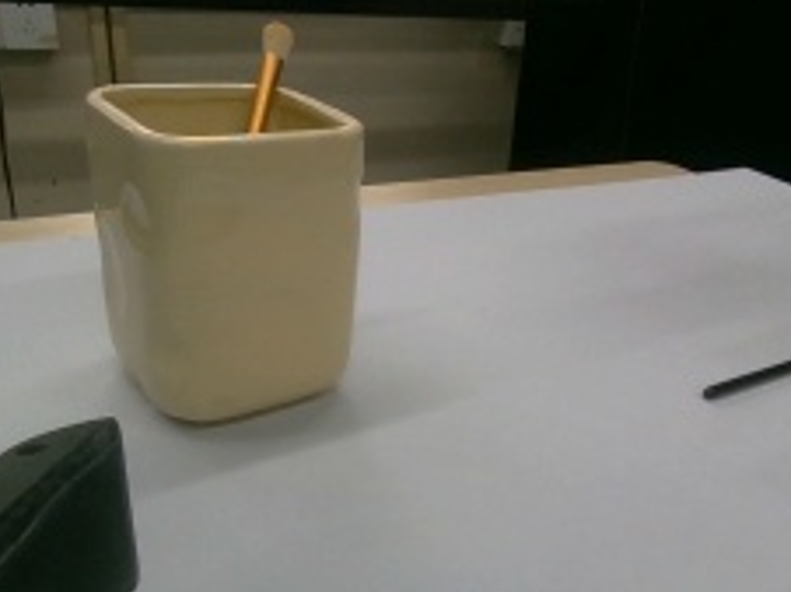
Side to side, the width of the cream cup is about 9.4 centimetres.
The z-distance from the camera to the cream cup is 25.4 centimetres.
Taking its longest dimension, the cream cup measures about 13.5 centimetres.
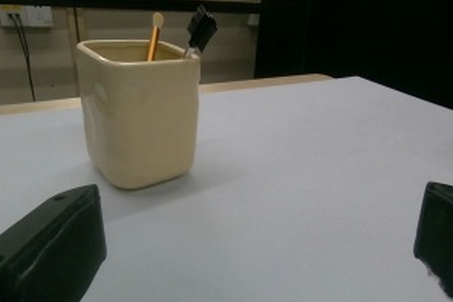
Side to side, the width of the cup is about 9.3 centimetres.
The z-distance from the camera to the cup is 25.1 centimetres.
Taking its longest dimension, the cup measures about 13.7 centimetres.
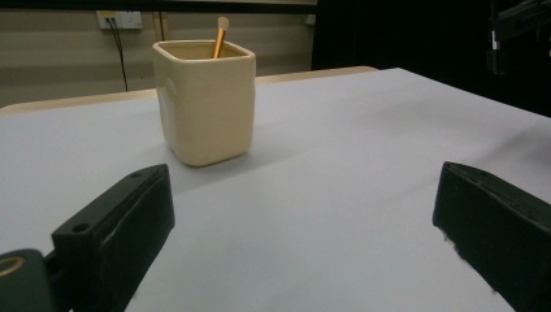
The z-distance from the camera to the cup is 25.1 centimetres.
